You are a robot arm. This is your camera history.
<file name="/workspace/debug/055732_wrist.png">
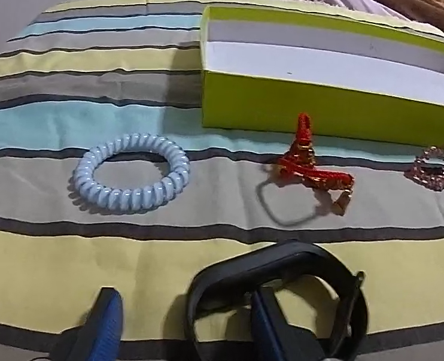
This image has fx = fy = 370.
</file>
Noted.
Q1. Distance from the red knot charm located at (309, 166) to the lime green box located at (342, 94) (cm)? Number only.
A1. 4.9

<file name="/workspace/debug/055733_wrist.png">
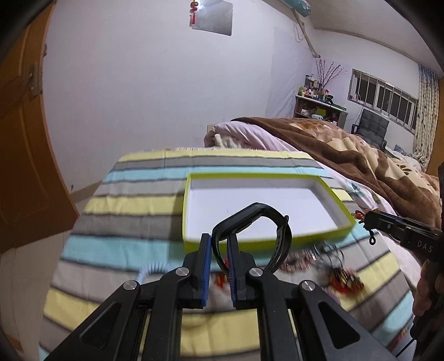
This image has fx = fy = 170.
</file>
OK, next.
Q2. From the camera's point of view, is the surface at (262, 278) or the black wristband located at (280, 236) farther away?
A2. black wristband located at (280, 236)

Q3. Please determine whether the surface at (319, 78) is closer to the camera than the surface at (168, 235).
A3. Nope

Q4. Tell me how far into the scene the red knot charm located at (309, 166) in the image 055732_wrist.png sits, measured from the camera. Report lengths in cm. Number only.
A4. 17.7

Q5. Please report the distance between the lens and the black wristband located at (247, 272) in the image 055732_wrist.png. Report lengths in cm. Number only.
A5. 12.2

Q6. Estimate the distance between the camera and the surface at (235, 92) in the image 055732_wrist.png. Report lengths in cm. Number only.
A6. 19.3

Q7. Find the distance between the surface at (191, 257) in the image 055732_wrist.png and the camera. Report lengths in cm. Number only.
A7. 14.2

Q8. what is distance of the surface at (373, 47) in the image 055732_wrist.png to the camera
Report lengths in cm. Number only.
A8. 32.0

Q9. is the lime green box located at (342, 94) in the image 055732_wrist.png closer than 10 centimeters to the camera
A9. Nope

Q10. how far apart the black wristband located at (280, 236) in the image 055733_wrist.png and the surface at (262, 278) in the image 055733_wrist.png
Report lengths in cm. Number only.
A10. 6.3

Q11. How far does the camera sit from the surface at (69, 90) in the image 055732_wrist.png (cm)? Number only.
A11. 23.3

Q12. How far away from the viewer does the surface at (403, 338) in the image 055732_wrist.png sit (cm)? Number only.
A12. 11.8

